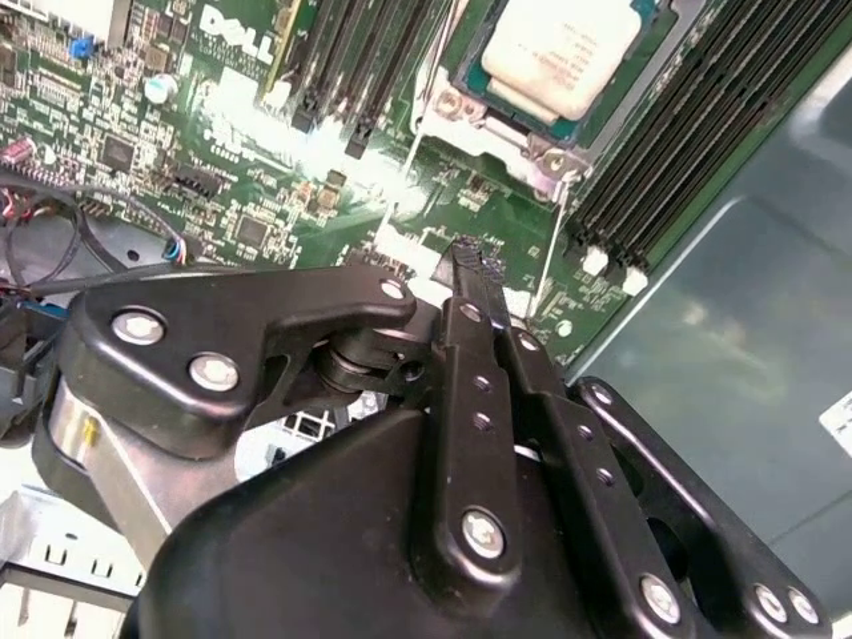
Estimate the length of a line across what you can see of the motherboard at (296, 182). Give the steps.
Physical size ≈ 27.8 cm
Edge pixels: (33, 182), (723, 182)
Apparent size = 723 − 33 = 690 px
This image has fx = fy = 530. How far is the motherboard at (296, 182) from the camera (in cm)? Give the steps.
Depth = focal length × physical size / apparent size = 530 × 27.8 / 690 = 21.4 cm
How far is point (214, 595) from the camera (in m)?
0.048
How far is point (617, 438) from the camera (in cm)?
11.0
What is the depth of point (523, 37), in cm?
17.6
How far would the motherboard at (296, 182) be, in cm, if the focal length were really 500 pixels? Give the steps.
Depth = focal length × physical size / apparent size = 500 × 27.8 / 690 = 20.1 cm
